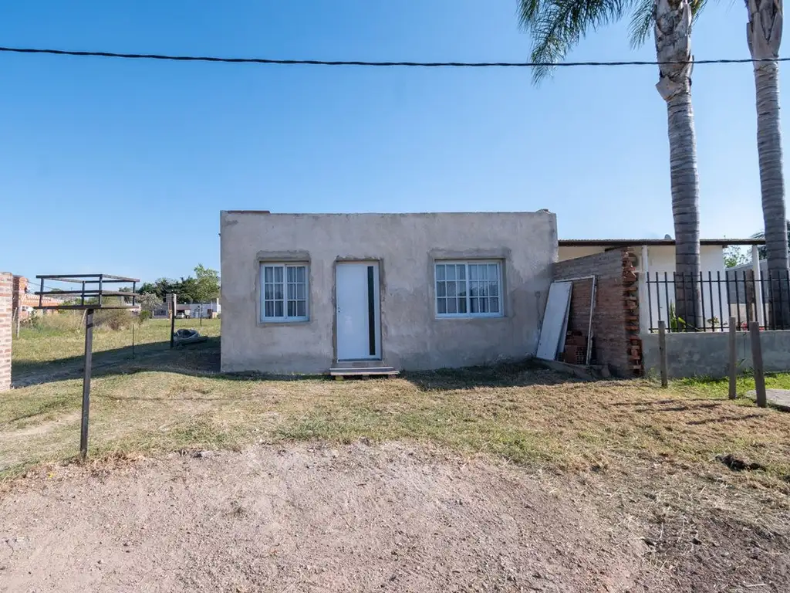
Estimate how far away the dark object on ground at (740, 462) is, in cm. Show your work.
Edge pixels: (719, 455), (762, 470)
Real size ≈ 38.8 cm
Apparent size = √((762 - 719)² + (470 - 455)²) = 46 px
Focal length ≈ 460 px
Depth = focal length × real size / apparent size = 460 × 38.8 / 46 = 388.0 cm
